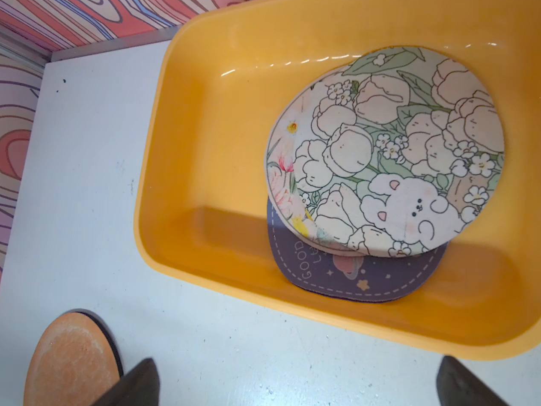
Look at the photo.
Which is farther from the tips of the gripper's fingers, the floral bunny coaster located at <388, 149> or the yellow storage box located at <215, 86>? the yellow storage box
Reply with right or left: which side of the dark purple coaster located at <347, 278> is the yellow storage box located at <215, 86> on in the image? left
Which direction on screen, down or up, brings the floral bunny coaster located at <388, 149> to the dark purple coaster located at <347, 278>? down
